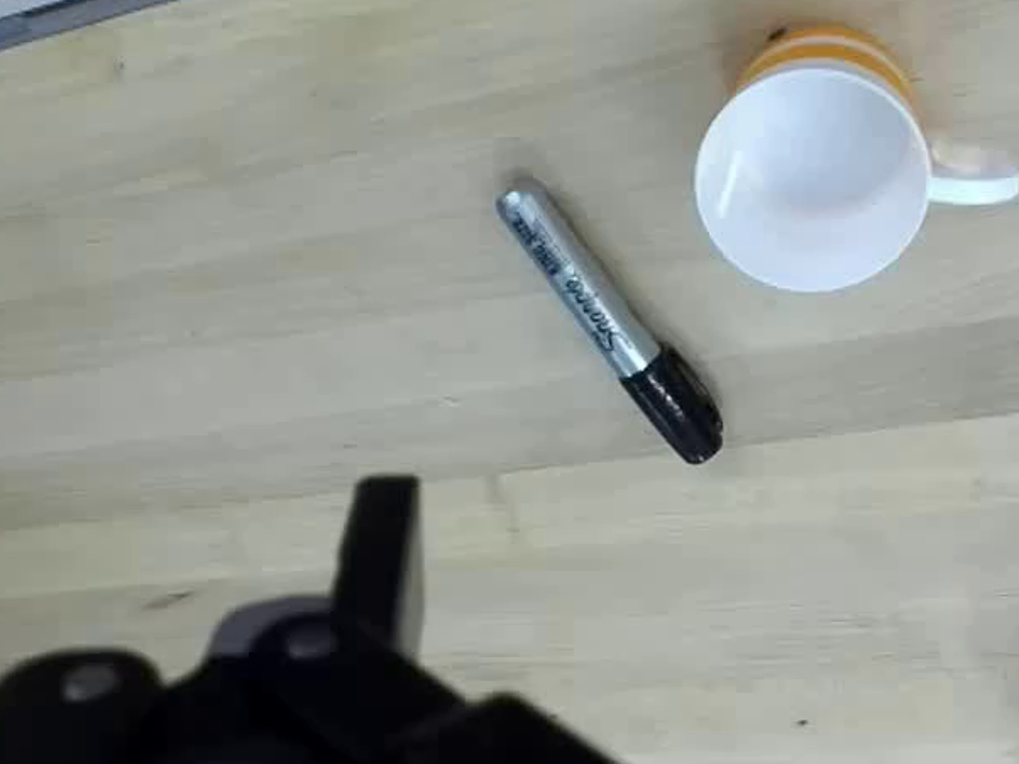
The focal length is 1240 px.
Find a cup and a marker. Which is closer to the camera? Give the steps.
Cup: at (825, 168), depth ≈ 39.4 cm
Marker: at (659, 380), depth ≈ 50.8 cm
Comparison: 39.4 < 50.8
Closer: cup
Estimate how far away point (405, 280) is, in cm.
53.9
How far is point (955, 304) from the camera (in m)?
0.482
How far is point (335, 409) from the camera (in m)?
0.581
